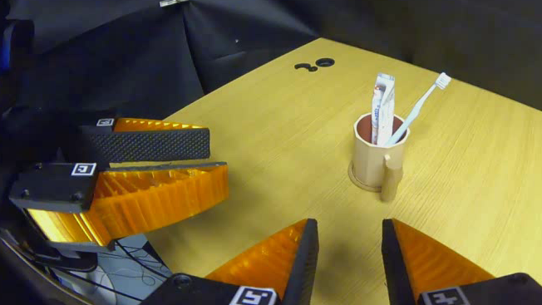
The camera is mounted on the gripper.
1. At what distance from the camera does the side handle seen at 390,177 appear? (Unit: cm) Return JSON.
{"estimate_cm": 32.6}
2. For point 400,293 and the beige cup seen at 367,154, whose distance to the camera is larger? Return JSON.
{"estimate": "beige cup seen at 367,154"}
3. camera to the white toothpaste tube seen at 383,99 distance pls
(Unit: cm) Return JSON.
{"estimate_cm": 32.1}
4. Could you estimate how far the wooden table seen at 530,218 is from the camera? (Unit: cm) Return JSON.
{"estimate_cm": 25.8}
